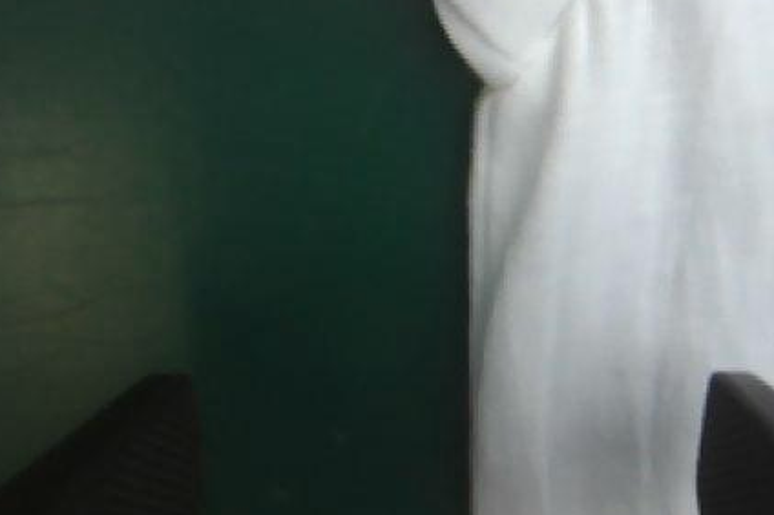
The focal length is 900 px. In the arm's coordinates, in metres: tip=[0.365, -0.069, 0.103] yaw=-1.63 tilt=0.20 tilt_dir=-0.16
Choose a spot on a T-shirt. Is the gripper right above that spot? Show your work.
T-shirt: pixel (749, 26)
Going straight down, the gripper lands at: (454, 378)
Error right in the image ≈ 0.045 m
Error up in the image ≈ 0.053 m
Image right, in the arm's axes = (cos(yaw), sin(yaw)) = (cos(-1.63), sin(-1.63)) = (-0.059, -0.998)
Image up, in the arm's axes = (-sin(yaw), cos(yaw)) = (0.998, -0.059)
Move = error right × image right + error up × image up = 0.045 × (-0.059, -0.998) + 0.053 × (0.998, -0.059) = (0.050, -0.048) m
Goal = tip + move = (0.365, -0.069) + (0.050, -0.048) = (0.415, -0.117) m
Distance to move = √(0.050² + (-0.048)²) = 0.069 m
Lined up (within 0.02 m)? 0.069 ≥ 0.02, so no
